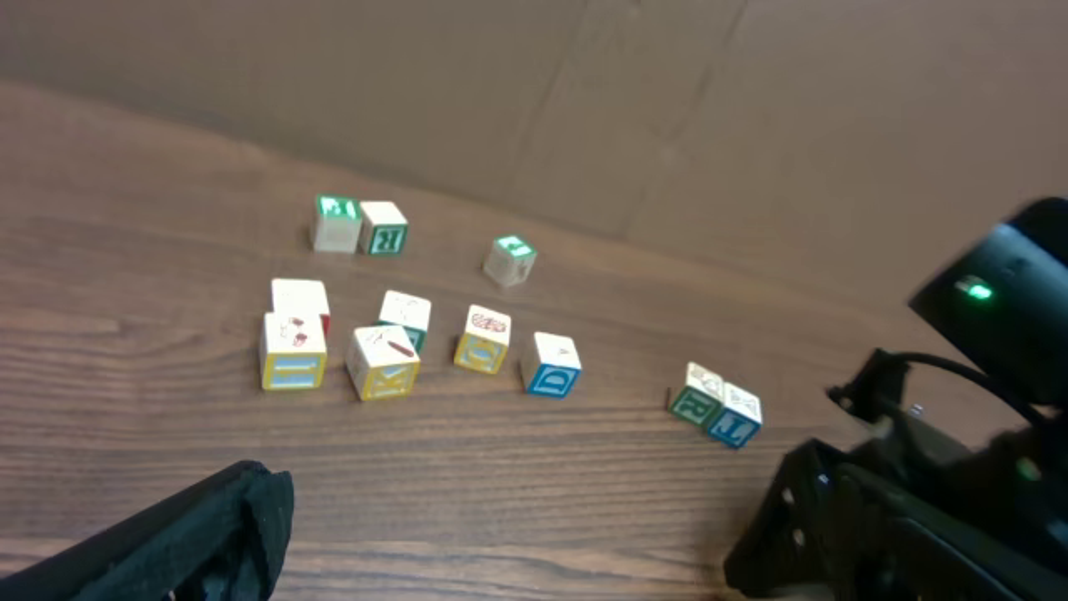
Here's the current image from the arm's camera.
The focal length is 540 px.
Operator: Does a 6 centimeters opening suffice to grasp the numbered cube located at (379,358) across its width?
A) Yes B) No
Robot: A
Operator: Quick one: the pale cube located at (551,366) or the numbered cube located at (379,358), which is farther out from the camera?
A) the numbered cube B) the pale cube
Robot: B
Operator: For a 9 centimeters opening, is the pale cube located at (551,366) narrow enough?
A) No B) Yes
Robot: B
